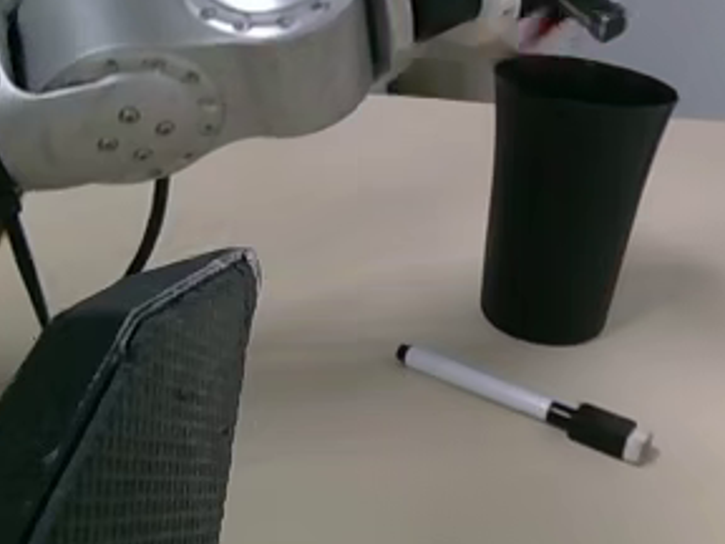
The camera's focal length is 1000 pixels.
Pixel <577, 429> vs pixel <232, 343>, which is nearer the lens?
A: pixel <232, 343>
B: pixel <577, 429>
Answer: A
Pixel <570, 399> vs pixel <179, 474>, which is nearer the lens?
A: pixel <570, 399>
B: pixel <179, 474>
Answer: B
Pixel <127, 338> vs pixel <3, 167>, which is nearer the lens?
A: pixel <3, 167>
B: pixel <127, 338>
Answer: B
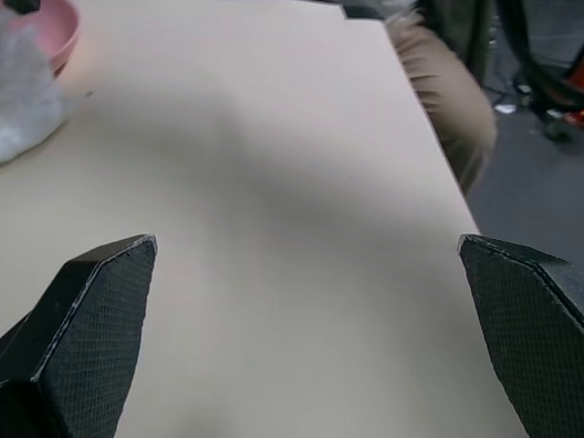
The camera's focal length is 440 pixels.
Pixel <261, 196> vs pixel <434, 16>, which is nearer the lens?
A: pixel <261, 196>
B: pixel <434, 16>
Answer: A
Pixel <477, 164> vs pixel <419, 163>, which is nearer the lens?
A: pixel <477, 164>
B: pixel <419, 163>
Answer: B
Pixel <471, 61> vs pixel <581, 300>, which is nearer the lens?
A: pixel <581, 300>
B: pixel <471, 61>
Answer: A
